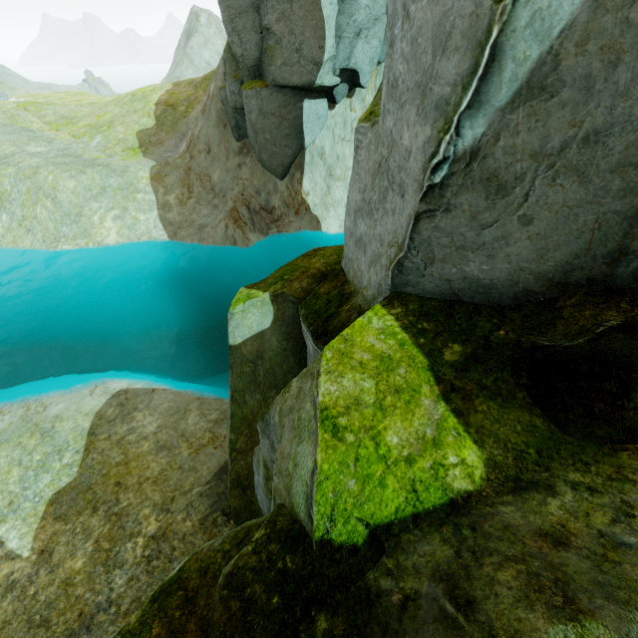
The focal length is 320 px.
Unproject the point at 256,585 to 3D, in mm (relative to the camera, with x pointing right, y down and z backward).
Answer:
(-519, 2220, -2656)

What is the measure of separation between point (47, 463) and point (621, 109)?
48.4ft

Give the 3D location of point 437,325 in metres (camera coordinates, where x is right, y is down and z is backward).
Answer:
(1.49, 0.08, -4.02)

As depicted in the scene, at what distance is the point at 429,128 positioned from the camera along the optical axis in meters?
3.13

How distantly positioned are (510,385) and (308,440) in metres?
2.22

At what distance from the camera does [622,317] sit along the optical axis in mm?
3043

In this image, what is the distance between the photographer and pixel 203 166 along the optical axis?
22.9m

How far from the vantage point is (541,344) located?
3412 millimetres

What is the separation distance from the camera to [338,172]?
21766mm

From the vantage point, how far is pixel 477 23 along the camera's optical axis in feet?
8.02

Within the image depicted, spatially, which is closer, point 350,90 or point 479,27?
point 479,27

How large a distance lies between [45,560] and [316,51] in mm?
23656

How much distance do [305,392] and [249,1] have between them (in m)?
21.8

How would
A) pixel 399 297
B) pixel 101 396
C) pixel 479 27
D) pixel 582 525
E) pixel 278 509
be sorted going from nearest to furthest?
1. pixel 582 525
2. pixel 479 27
3. pixel 278 509
4. pixel 399 297
5. pixel 101 396

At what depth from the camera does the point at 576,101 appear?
8.04 feet

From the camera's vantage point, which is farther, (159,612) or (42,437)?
(42,437)

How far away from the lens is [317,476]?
2945 mm

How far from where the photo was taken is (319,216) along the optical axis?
22125 mm

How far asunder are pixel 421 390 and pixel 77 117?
4260 centimetres

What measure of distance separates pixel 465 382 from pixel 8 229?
99.9 ft

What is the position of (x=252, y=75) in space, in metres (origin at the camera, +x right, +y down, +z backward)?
(-3.80, -13.98, -18.30)

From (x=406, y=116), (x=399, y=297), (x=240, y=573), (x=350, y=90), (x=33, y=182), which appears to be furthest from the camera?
(x=33, y=182)

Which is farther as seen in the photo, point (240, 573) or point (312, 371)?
point (312, 371)
